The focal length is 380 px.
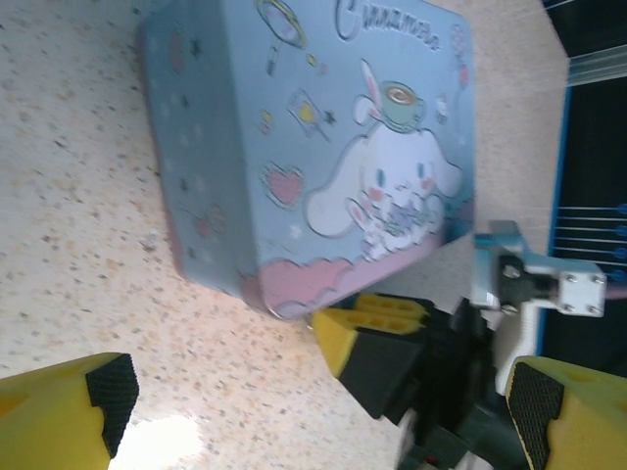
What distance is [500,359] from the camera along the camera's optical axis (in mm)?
195

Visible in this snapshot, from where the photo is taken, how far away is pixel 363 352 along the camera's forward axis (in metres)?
0.21

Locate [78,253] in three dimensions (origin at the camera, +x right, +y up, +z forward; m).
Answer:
(-0.097, -0.008, 0.156)

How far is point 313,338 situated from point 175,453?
103mm

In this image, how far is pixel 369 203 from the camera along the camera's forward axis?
16.8cm

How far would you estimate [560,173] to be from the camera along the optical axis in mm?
683

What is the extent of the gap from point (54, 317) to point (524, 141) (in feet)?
1.88

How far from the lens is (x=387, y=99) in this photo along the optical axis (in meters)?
0.17

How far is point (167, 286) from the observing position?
18.3 centimetres

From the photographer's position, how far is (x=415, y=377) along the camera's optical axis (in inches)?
8.19

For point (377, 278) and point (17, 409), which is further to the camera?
point (377, 278)

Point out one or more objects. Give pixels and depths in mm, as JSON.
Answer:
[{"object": "tin", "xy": [294, 147], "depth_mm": 136}]

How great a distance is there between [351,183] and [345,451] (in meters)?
0.23

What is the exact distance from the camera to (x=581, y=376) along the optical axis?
0.08 m

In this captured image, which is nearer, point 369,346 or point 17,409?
point 17,409

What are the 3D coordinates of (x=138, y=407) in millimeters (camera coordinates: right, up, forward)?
(-82, -81, 177)

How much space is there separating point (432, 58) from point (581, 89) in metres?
0.69

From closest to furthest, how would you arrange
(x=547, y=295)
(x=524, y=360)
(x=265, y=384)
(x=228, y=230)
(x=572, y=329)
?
1. (x=524, y=360)
2. (x=228, y=230)
3. (x=547, y=295)
4. (x=265, y=384)
5. (x=572, y=329)
